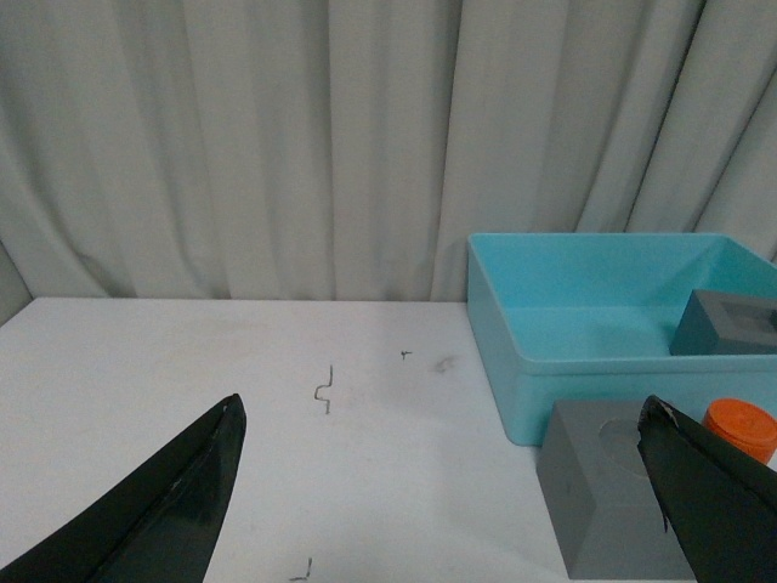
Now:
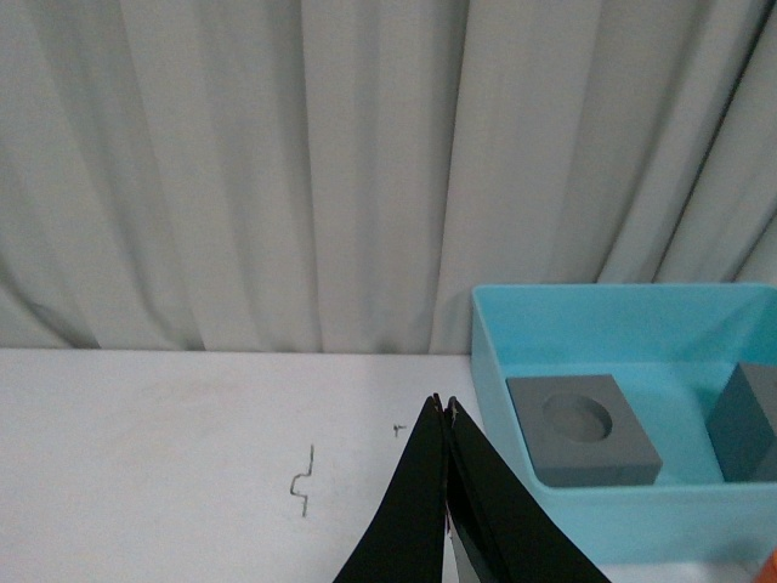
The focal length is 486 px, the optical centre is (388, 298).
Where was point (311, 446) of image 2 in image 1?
[330, 366]
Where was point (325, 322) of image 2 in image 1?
[340, 269]
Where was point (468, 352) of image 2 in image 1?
[464, 299]
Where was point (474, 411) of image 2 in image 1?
[471, 344]
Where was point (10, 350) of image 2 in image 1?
[58, 299]
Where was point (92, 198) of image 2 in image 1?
[145, 152]
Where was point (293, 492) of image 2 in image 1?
[316, 397]
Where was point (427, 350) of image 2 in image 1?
[429, 297]
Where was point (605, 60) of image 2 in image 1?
[574, 33]
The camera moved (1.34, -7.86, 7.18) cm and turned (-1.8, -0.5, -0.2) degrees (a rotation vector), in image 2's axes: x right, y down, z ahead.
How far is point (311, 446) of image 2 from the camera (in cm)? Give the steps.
In image 1: (330, 366)
Lens distortion: small
With the camera's turn undone = (330, 366) rotated by (1.8, 0.5, 0.2) degrees = (334, 350)
Shift in y = 350 - 446 = -96 px
Pixels from centre = 350 - 298 = 52 px
Depth = (focal length · move down - pixels from centre · move ahead) / shift = (486 · (-7.86) - 52 · 7.18) / (-96) = (-3819.96 - 373.36) / (-96) = -4193.32 / (-96) = 43.7 cm
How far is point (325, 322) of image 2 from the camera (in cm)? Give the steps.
In image 1: (340, 269)
Lens distortion: small
With the camera's turn undone = (340, 269) rotated by (1.8, 0.5, 0.2) degrees = (344, 254)
Shift in y = 254 - 322 = -68 px
Pixels from centre = 254 - 298 = -44 px
Depth = (focal length · move down - pixels from centre · move ahead) / shift = (486 · (-7.86) - (-44) · 7.18) / (-68) = (-3819.96 - (-315.92)) / (-68) = -3504.04 / (-68) = 51.5 cm
